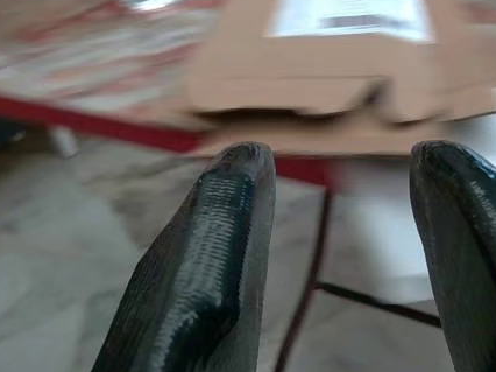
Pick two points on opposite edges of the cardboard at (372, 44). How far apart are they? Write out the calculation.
True span: about 16.0 cm
Opposite edges: (204, 44), (475, 44)
Span in pixels = 475 - 204 = 271 px
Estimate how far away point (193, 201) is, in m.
0.068
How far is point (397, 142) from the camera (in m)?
0.201
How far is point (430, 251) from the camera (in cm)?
9.1
